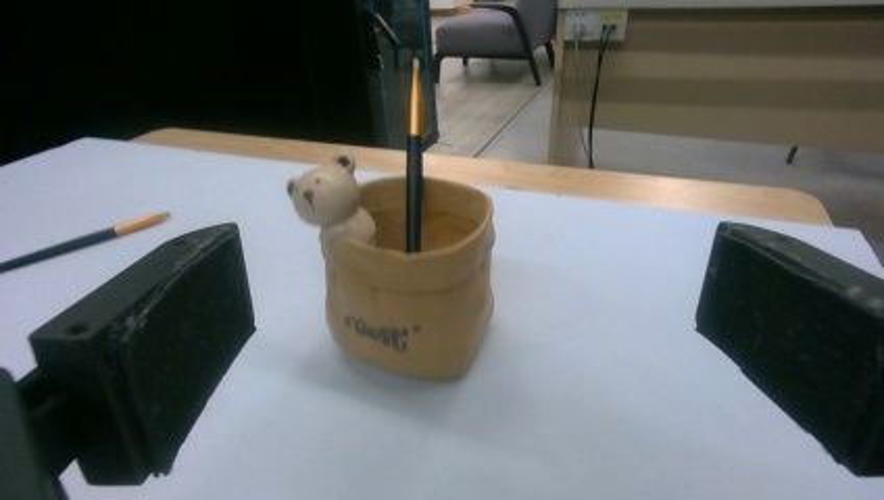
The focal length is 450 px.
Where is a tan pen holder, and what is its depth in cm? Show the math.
Location: (409, 301)
Edge pixels: (328, 278), (488, 278)
Size in pixels = 488 - 328 = 160 px
True size ≈ 7.2 cm
Depth = focal length × true size / size in pixels = 450 × 7.2 / 160 = 20.2 cm
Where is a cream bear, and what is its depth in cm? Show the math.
Location: (324, 192)
Edge pixels: (318, 166), (340, 236)
Size in pixels = √((340 - 318)² + (236 - 166)²) = 73 px
True size ≈ 2.9 cm
Depth = focal length × true size / size in pixels = 450 × 2.9 / 73 = 17.9 cm
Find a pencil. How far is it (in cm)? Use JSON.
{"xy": [136, 223], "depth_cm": 36.3}
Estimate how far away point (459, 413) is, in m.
0.203
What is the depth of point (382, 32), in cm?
151.4
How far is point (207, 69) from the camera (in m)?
1.415
